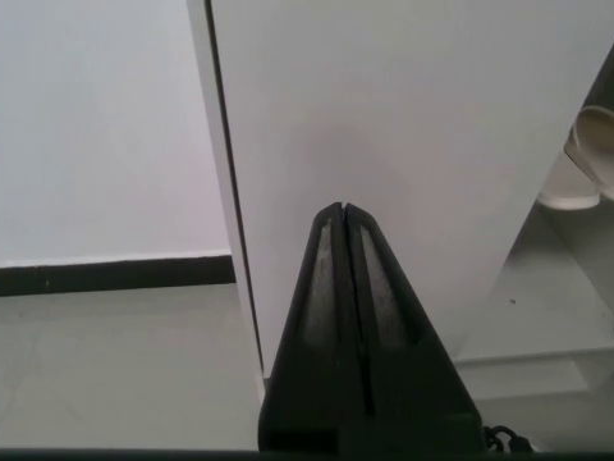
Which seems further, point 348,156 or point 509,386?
point 509,386

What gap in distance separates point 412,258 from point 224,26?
0.236 metres

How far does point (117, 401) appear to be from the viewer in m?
0.623

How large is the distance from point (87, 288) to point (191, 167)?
328 millimetres

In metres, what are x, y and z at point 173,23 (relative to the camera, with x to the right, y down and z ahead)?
(-0.151, -0.234, 0.477)

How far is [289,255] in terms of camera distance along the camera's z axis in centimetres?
33.8

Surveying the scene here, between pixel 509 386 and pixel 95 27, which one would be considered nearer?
pixel 95 27

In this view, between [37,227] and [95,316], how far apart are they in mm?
175

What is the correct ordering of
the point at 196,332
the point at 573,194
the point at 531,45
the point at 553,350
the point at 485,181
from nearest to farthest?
the point at 531,45 → the point at 485,181 → the point at 573,194 → the point at 553,350 → the point at 196,332

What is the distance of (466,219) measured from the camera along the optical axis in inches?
13.32

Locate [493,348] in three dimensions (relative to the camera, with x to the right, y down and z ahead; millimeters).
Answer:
(238, 151, 535)

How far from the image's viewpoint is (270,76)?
0.235 metres

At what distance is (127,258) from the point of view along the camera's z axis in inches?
28.22

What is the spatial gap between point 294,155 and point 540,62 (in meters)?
0.159

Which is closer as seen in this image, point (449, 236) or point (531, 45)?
point (531, 45)

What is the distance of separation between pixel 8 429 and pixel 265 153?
615 mm

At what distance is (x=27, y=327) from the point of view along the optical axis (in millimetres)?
710

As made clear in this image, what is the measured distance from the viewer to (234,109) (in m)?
0.246

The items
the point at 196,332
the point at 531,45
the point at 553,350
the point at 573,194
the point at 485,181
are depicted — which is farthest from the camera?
the point at 196,332

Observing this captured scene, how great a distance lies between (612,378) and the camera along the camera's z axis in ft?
2.129

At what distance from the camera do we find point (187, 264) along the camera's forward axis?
72.9cm

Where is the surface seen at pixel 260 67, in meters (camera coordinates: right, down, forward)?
(-0.026, -0.089, 0.231)

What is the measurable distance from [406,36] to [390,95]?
0.034 m
